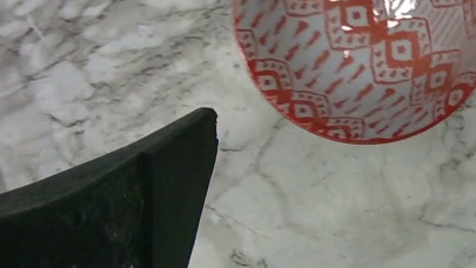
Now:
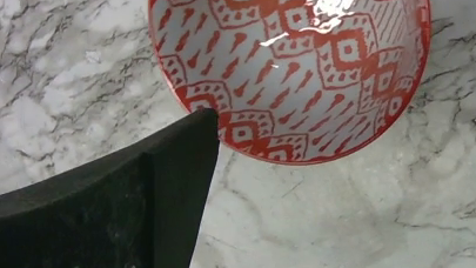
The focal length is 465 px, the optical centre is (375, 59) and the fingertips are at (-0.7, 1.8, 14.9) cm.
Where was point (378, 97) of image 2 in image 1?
[432, 92]
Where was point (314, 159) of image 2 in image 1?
[372, 139]
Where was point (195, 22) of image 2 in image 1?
[269, 4]
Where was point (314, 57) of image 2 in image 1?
[368, 52]
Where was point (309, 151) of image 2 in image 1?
[367, 132]
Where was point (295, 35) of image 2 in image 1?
[353, 31]
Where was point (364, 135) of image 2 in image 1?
[423, 122]
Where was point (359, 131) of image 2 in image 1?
[416, 118]
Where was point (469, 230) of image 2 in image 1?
out of view
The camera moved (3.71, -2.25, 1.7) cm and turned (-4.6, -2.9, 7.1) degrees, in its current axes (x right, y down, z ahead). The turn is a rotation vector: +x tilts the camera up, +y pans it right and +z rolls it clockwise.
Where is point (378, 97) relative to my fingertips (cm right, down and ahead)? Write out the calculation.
In image 1: (432, 92)
Lens distortion: small
Corrected for the turn = (432, 92) rotated by (4.6, 2.9, -7.1) degrees = (457, 46)
Shift in x = 457 - 378 = 79 px
Pixels from centre = 457 - 375 = 82 px
Depth = (focal length * move right - pixels from centre * move ahead) / shift = (465 * 3.71 - 82 * 1.7) / 79 = (1725.15 - 139.4) / 79 = 1585.75 / 79 = 20.1 cm
Right of the camera = (x - centre x) * depth / focal length = (378 - 375) * 20.1 / 465 = 0.1 cm
Down from the camera = (y - centre y) * depth / focal length = (97 - 59) * 20.1 / 465 = 1.6 cm
Offset = (right, down, depth) - fingertips = (0.1, 1.6, 20.1) - (-0.7, 1.8, 14.9) = (0.8, -0.2, 5.2) cm
Between the fingers? no
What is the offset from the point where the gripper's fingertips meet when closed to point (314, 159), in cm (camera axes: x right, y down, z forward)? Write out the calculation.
In image 1: (372, 139)
Lens distortion: small
Corrected for the turn = (372, 139) rotated by (4.6, 2.9, -7.1) degrees = (403, 99)
Shift in x = 403 - 314 = 89 px
Pixels from centre = 403 - 375 = 28 px
Depth = (focal length * move right - pixels from centre * move ahead) / shift = (465 * 3.71 - 28 * 1.7) / 89 = (1725.15 - 47.6) / 89 = 1677.55 / 89 = 18.8 cm
Right of the camera = (x - centre x) * depth / focal length = (314 - 375) * 18.8 / 465 = -2.5 cm
Down from the camera = (y - centre y) * depth / focal length = (159 - 59) * 18.8 / 465 = 4.0 cm
Offset = (right, down, depth) - fingertips = (-2.5, 4.0, 18.8) - (-0.7, 1.8, 14.9) = (-1.8, 2.2, 3.9) cm
Between the fingers? no
